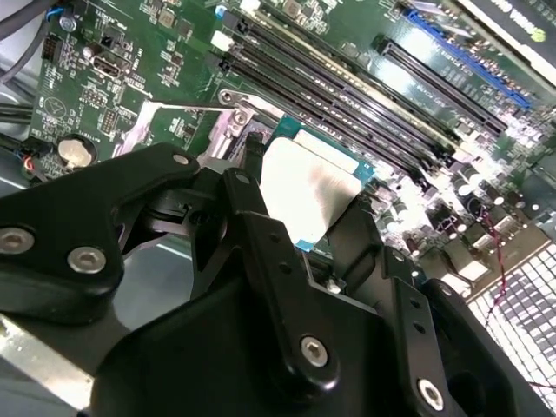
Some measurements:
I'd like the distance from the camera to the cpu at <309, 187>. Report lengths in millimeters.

144 mm

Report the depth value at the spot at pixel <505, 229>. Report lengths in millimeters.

231 mm

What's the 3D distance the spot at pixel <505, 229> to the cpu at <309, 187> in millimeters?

167 mm

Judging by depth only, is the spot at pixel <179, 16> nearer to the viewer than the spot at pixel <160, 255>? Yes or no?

yes

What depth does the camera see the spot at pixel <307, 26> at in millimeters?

176 mm

